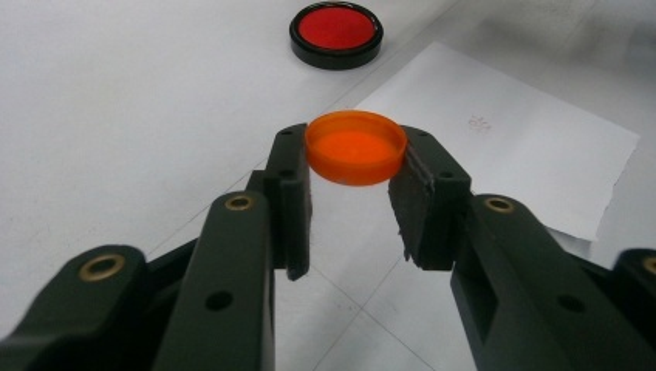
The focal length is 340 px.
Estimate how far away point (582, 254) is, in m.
0.16
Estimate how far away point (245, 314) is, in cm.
5.1
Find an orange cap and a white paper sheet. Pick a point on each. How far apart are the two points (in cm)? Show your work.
Orange cap: at (356, 141), depth ≈ 11.3 cm
White paper sheet: at (540, 152), depth ≈ 19.7 cm
Offset across the image ≈ 11.7 cm
Depth offset = 19.7 − 11.3 = 8.4 cm
Straight-line distance = √(offset across the image² + depth offset²) = √(11.7² + 8.4²) = 14.4 cm
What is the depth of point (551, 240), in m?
0.07
